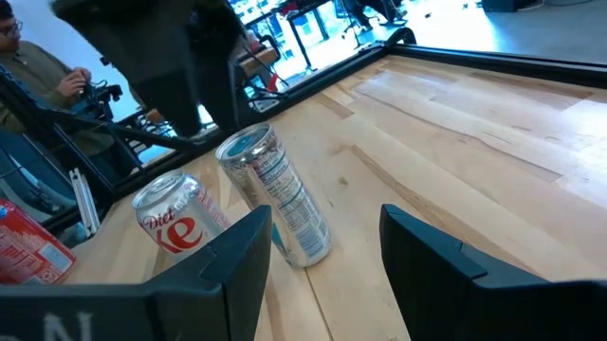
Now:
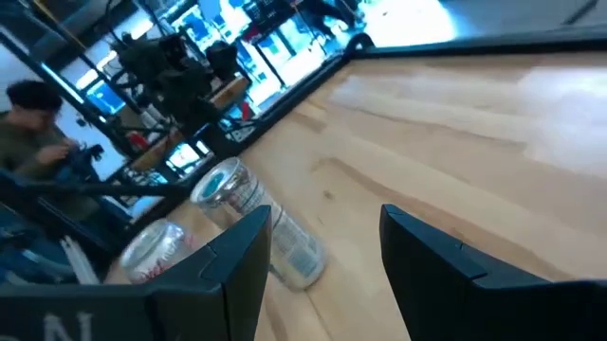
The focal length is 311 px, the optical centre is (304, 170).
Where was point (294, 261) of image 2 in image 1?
[302, 239]
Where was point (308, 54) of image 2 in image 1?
[341, 41]
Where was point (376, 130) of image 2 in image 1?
[403, 128]
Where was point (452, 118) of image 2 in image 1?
[486, 133]
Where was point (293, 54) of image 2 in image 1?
[325, 38]
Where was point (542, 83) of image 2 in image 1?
[588, 116]
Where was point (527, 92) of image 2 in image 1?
[570, 123]
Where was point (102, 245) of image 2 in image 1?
[107, 184]
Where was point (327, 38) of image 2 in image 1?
[363, 28]
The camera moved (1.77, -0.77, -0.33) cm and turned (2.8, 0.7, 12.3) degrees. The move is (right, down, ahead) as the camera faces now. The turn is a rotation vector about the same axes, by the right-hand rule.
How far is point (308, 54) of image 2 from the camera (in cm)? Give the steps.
Match in image 1: (341, 41)
Lens distortion: small
Without the rotation = (341, 41) rotated by (-2.8, -0.7, -12.3) degrees = (310, 54)
Disparity in x = 310 − 308 = 2 px, too small to triangulate
Depth ≈ 393.1 cm
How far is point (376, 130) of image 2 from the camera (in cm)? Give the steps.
Match in image 1: (403, 128)
Lens distortion: small
Without the rotation = (403, 128) rotated by (-2.8, -0.7, -12.3) degrees = (389, 124)
Disparity in x = 389 − 376 = 13 px
Pixels from centre = 389 − 304 = 85 px
Depth = (focal length × move right − pixels from centre × move ahead) / disparity = (311 × 1.77 − 85 × (-0.33)) / 13 = (550.47 − (-28.05)) / 13 = 578.52 / 13 = 44.5 cm
